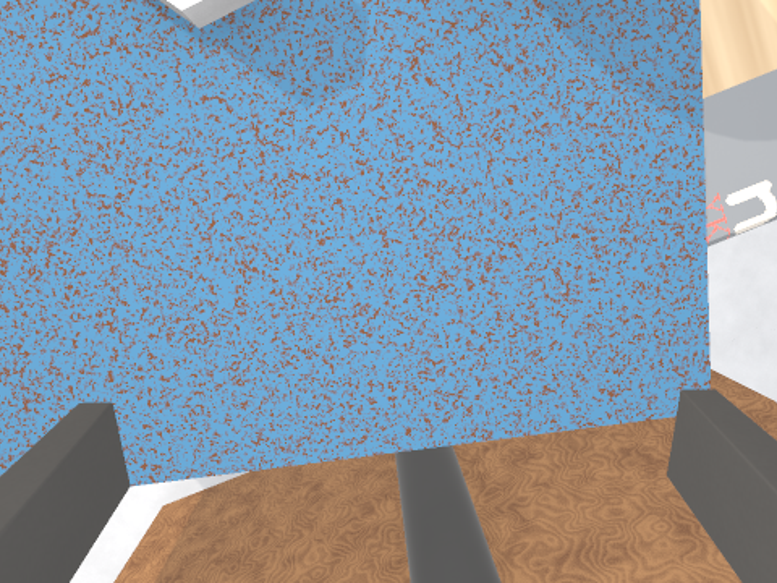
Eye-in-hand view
**How far must the end effector move forward until its tips are level with point <196, 276>? Write numbers in words.**
Three inches.

**Must the jaws be moved left so they line up with point <12, 200>? Answer yes or no.**
Yes.

**I need to line up with point <133, 394>. How far sideways? Write numbers in words.**
Left: three inches.

**Ignoring left-right and up-down, how far ahead of the fingers along the tool axis is point <133, 394>? Write numbers in words.**
Three inches.

**Along the approach vector, what's the offset from the TCP to point <12, 200>? Write numbers in words.**
Three inches.

